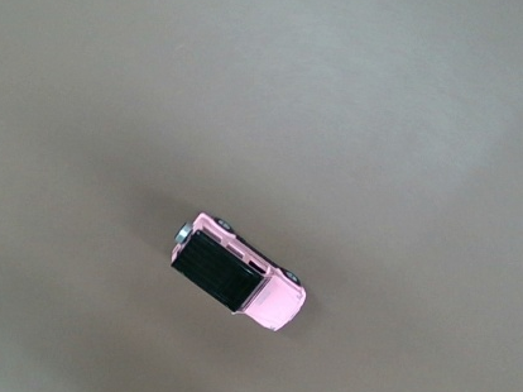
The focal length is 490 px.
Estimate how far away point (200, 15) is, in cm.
41.8
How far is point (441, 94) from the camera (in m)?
0.414
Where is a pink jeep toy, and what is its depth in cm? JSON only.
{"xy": [209, 254], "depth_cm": 41.4}
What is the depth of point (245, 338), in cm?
48.5
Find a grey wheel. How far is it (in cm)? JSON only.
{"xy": [187, 226], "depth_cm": 43.9}
